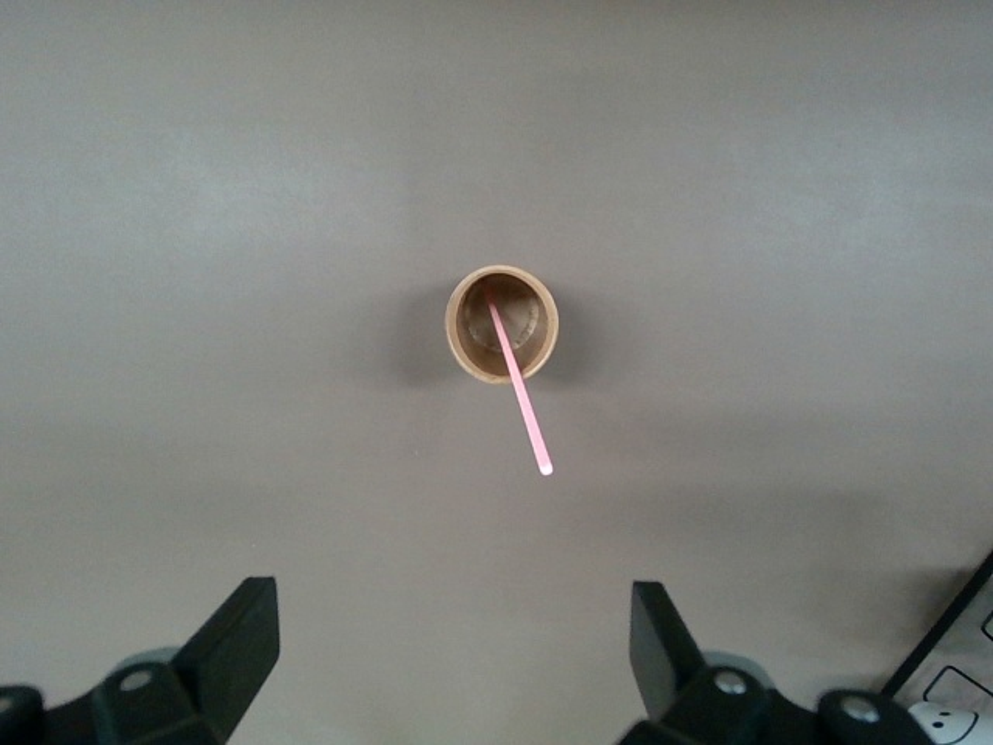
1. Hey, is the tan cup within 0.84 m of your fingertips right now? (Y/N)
Y
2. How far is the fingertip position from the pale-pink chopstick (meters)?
About 0.204 m from the pale-pink chopstick.
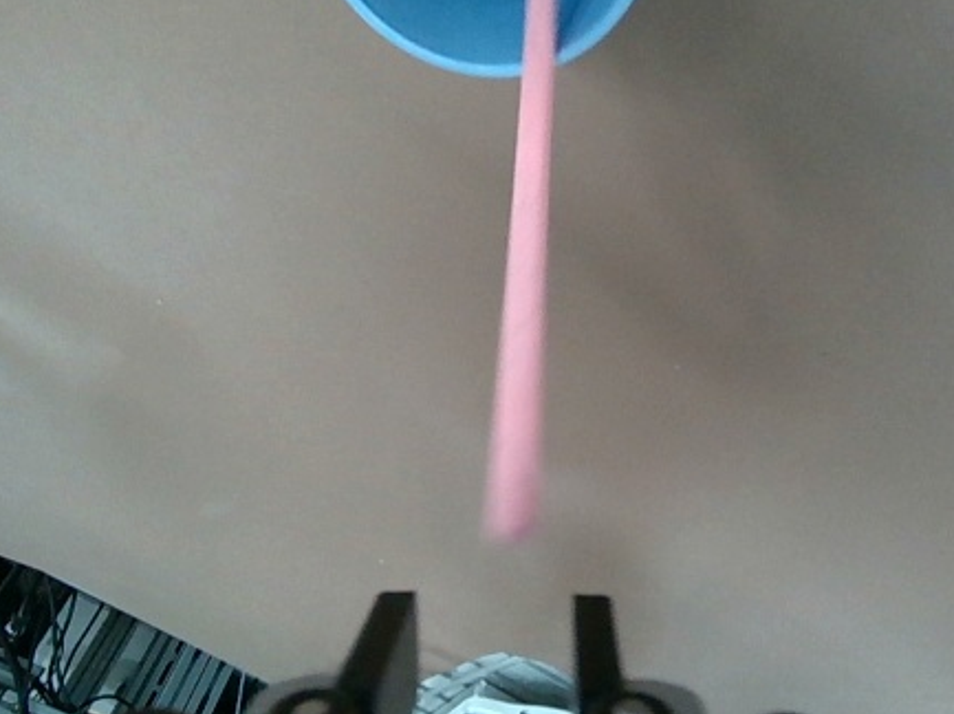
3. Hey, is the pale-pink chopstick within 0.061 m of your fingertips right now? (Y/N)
Y
